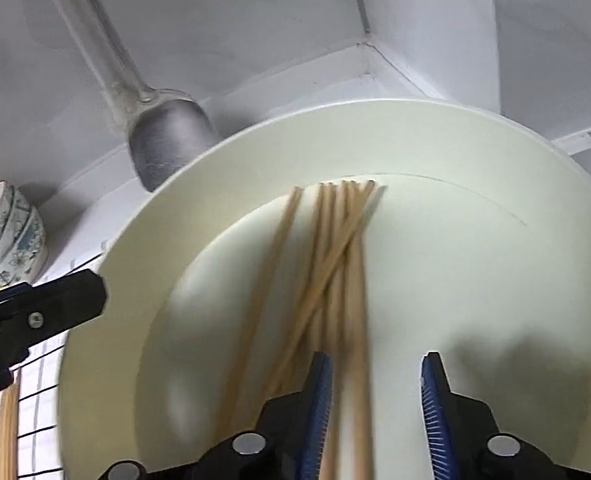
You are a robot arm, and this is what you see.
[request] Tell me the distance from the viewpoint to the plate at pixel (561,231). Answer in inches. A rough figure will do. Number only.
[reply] 7
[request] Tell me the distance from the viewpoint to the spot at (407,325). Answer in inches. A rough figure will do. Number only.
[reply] 8
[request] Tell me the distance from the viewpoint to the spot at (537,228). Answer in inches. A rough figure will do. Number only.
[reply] 8
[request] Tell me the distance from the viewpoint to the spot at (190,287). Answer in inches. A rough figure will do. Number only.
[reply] 11
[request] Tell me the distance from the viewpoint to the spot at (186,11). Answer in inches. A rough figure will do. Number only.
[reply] 15
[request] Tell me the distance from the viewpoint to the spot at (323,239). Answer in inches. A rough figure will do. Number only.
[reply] 10
